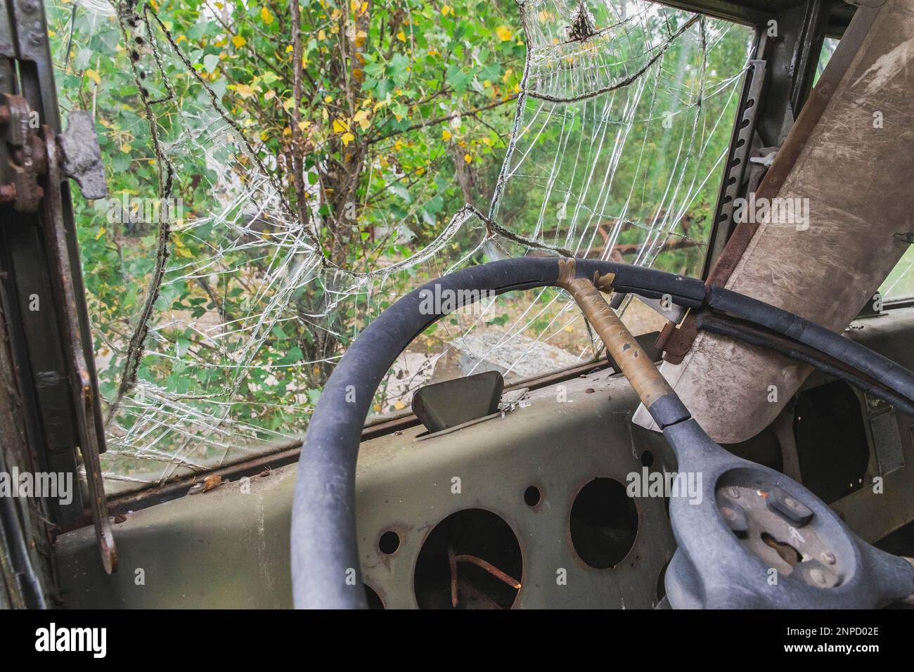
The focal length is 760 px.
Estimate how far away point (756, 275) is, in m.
0.648
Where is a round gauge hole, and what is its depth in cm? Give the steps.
Position in the image: (469, 563)
Edge pixels: (415, 590), (517, 540)
Size in pixels = sqrt((517 - 415)^2 + (590 - 540)^2) = 114 px
Physical size: about 9.5 cm
Distance from the camera = focal length * physical size / size in pixels = 760 * 9.5 / 114 = 63.3 cm
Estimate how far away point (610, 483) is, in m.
0.673
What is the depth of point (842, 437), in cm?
81.7
